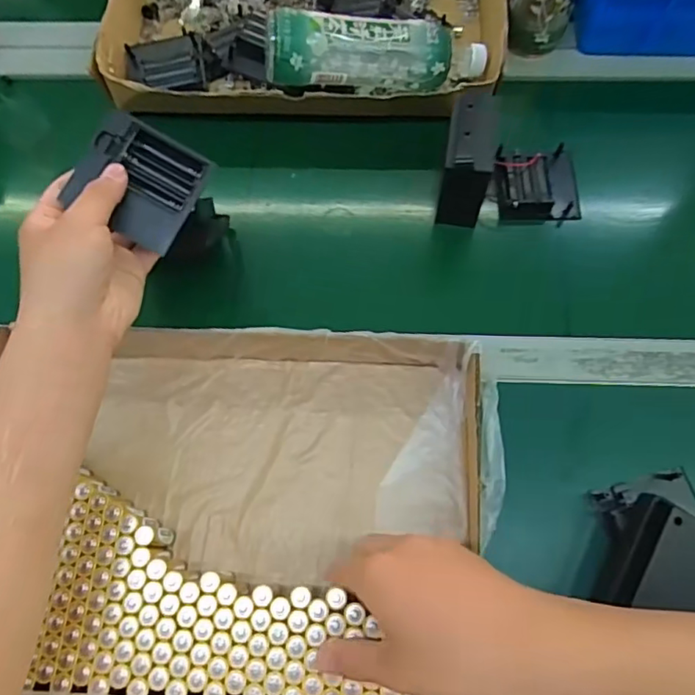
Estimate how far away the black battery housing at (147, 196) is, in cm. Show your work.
Endpoints: (84, 154), (190, 215)
True span ≈ 8.7 cm
Span in pixels = √((190 − 84)² + (215 − 154)²) = 122 px
Focal length ≈ 550 px
Depth = focal length × true span ÷ span in pixels = 550 × 8.7 ÷ 122 = 39.2 cm
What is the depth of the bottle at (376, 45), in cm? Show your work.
Endpoints: (265, 47), (486, 62)
True span ≈ 22.1 cm
Span in pixels = √((486 − 265)² + (62 − 47)²) = 222 px
Depth = focal length × true span ÷ span in pixels = 550 × 22.1 ÷ 222 = 54.8 cm
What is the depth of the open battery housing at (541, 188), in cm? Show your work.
Endpoints: (491, 185), (577, 185)
True span ≈ 8.4 cm
Span in pixels = 577 − 491 = 86 px
Depth = focal length × true span ÷ span in pixels = 550 × 8.4 ÷ 86 = 53.7 cm
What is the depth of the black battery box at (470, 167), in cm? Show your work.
Endpoints: (480, 89), (458, 227)
True span ≈ 12.4 cm
Span in pixels = √((480 − 458)² + (227 − 89)²) = 140 px
Depth = focal length × true span ÷ span in pixels = 550 × 12.4 ÷ 140 = 48.7 cm
